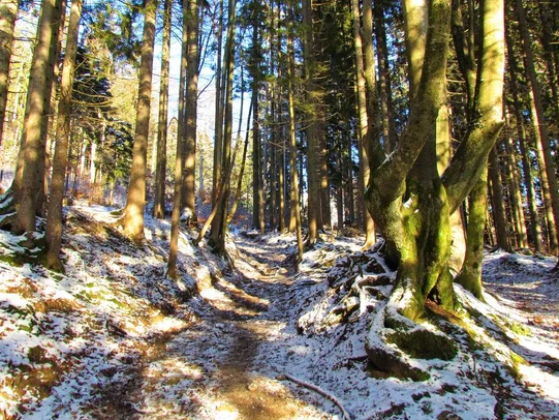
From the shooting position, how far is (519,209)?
774 inches

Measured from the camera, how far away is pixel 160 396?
4529 millimetres

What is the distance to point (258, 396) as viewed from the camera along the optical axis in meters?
4.69

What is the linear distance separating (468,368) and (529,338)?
2532 millimetres

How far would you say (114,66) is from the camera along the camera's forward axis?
29.7ft

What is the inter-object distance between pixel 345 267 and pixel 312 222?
8034 millimetres

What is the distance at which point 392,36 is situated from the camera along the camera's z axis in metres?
18.4

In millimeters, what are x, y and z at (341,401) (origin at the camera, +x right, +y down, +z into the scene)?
(757, 2355, 4434)

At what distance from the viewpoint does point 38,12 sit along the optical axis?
9.86 meters

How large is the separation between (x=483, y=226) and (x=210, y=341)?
571cm

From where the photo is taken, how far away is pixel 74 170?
23593 mm

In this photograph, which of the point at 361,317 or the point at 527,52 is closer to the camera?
the point at 361,317

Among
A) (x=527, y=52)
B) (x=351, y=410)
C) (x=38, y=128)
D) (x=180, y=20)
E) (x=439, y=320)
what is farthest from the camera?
(x=527, y=52)

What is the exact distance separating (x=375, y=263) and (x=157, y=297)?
16.0 feet

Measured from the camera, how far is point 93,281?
6.92 meters

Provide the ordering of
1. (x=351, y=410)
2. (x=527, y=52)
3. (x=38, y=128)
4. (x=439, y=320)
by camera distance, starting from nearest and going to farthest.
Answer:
(x=351, y=410)
(x=439, y=320)
(x=38, y=128)
(x=527, y=52)

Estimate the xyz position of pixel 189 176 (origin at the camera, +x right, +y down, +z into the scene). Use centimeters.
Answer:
(-412, -153, 1624)

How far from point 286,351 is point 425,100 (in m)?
4.67

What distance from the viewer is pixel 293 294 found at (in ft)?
34.7

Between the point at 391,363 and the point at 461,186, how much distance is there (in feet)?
10.6

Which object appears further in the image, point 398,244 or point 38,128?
point 38,128

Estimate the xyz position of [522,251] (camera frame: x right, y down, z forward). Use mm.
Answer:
(11031, 1906, 16713)

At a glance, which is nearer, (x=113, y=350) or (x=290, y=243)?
(x=113, y=350)
